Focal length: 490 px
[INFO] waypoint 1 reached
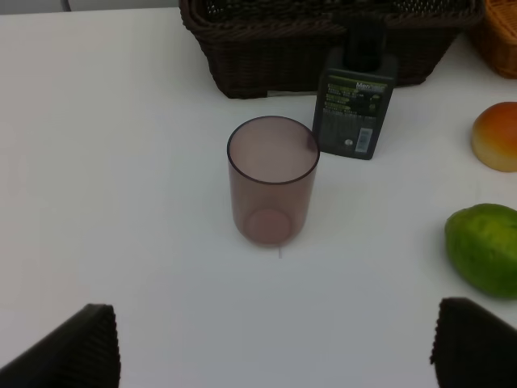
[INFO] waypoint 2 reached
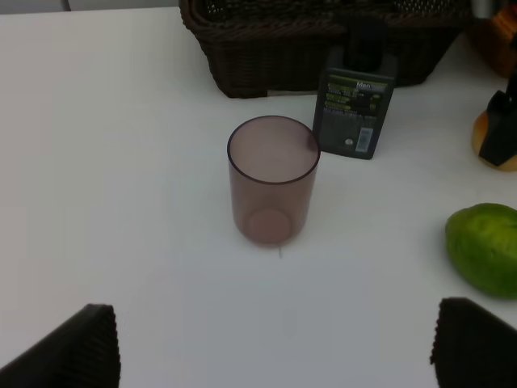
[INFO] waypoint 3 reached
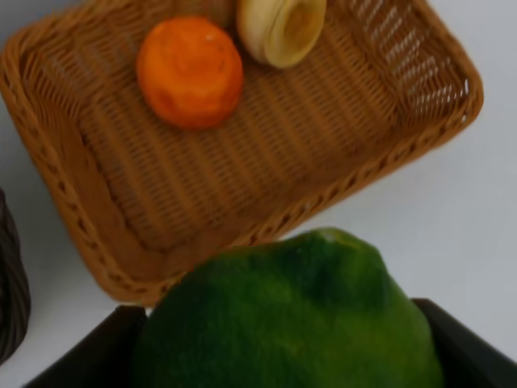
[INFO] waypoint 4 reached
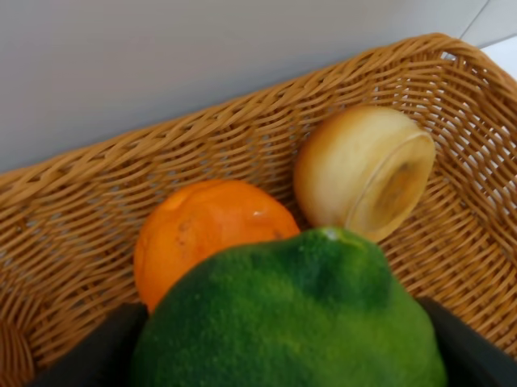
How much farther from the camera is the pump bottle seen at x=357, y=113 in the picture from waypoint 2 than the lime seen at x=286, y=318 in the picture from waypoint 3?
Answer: 35.8 cm
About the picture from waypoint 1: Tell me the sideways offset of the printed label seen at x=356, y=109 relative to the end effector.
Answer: 8.1 cm right
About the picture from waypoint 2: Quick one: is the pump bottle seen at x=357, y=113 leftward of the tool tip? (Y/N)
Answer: N
